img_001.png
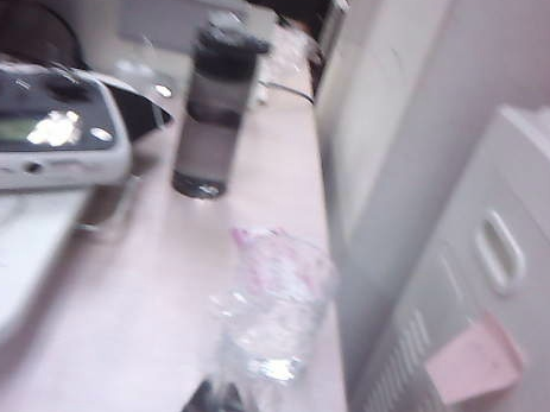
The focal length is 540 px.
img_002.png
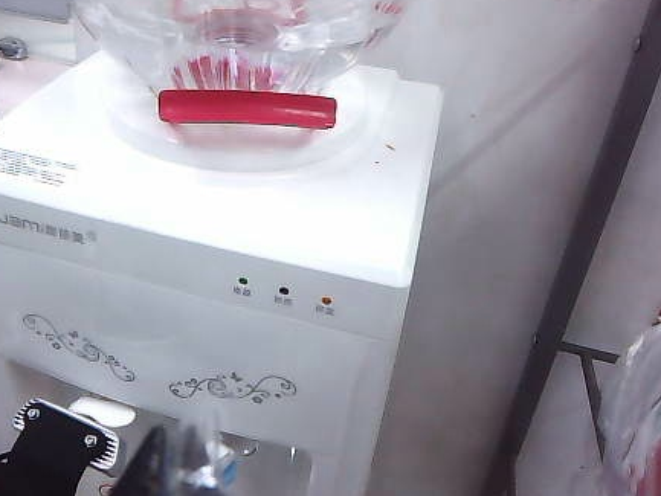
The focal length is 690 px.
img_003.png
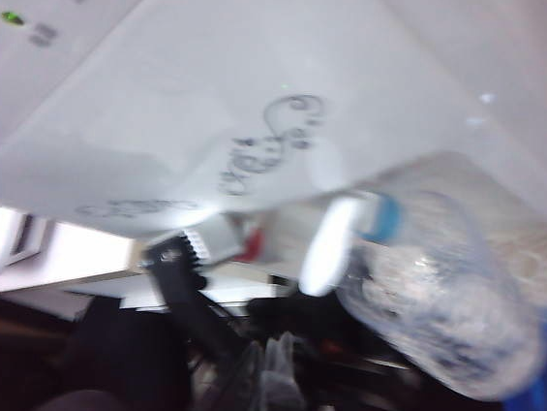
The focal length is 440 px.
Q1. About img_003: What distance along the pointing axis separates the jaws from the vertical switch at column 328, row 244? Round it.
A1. 9 cm

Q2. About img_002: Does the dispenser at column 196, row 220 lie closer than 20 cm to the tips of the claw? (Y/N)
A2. N

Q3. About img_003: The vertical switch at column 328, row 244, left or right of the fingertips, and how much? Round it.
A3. right 2 cm

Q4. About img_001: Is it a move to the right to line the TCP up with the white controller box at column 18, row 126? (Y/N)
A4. N

